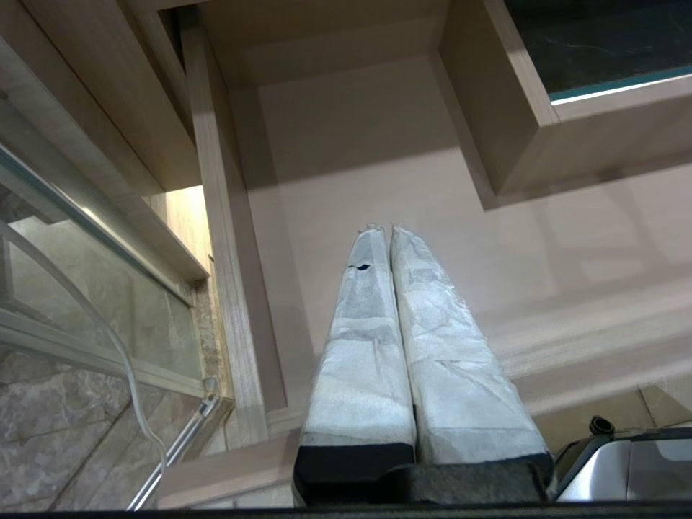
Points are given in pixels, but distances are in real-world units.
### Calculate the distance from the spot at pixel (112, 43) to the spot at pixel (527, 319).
The real-world distance between the spot at pixel (112, 43) and the spot at pixel (527, 319) is approximately 0.420 meters.

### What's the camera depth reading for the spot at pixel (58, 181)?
The spot at pixel (58, 181) sits 0.362 meters from the camera.

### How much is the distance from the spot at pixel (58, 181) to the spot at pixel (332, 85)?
Measured point to point, the spot at pixel (58, 181) and the spot at pixel (332, 85) are 0.297 meters apart.

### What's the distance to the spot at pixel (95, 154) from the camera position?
The spot at pixel (95, 154) sits 0.382 meters from the camera.

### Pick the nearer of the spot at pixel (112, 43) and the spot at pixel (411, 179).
The spot at pixel (112, 43) and the spot at pixel (411, 179) differ in depth, and the closer of them is the spot at pixel (112, 43).

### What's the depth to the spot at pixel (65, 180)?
As far as I can tell, the spot at pixel (65, 180) is 0.372 meters from the camera.

